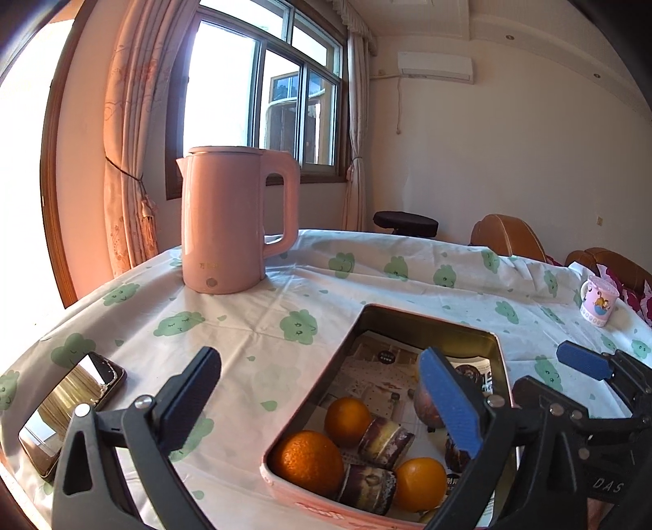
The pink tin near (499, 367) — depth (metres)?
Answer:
I'd estimate 0.17 m.
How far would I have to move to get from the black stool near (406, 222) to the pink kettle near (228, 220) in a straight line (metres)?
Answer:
About 1.89 m.
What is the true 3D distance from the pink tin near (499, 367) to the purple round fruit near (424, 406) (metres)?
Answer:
It's about 0.09 m.
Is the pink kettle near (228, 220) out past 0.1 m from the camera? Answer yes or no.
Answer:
yes
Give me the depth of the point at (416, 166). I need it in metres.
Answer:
Roughly 2.22 m.
